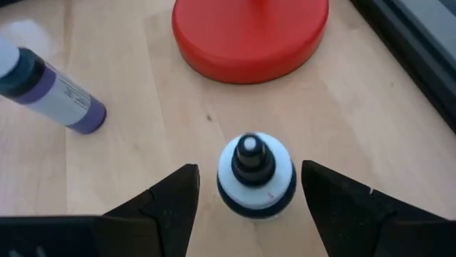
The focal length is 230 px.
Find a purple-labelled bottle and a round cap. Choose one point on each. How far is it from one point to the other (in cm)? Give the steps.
Purple-labelled bottle: at (35, 85), depth ≈ 15.7 cm
Round cap: at (8, 49), depth ≈ 14.5 cm
Difference in the image plane ≈ 2.1 cm
Depth difference = 15.7 − 14.5 = 1.2 cm
Total distance = √(difference in the image plane² + depth difference²) = √(2.1² + 1.2²) = 2.4 cm
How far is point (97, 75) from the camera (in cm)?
26.6
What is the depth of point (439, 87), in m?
0.19
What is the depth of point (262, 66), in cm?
20.7
